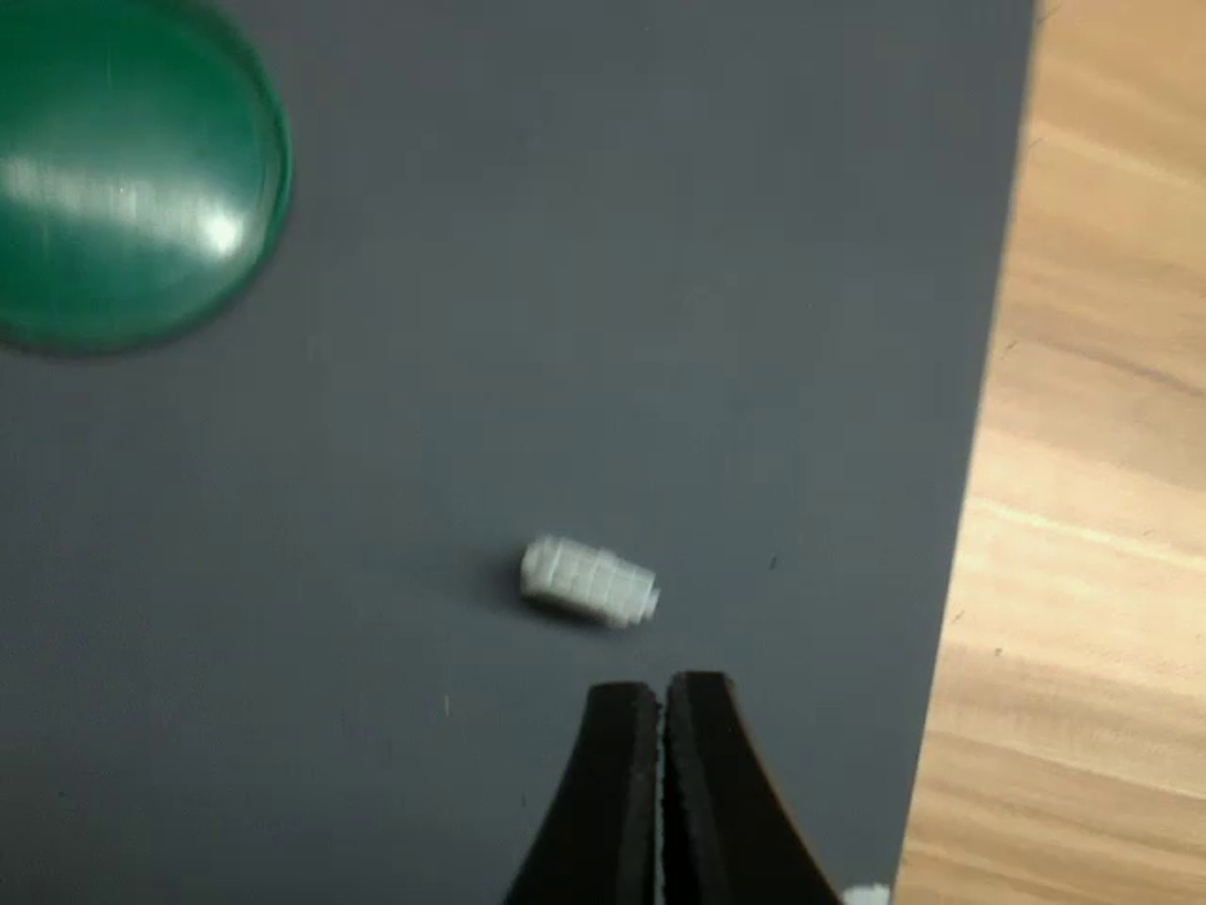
Operator: How long is the white terminal located at [585, 579] from one end to the other in centimeters? A rough figure will do. Answer in JSON.
Robot: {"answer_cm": 3}
Operator: The green lid located at [144, 132] is how far from the white terminal located at [585, 579] in centimeters? A rough figure will do. Answer in JSON.
Robot: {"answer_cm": 13}
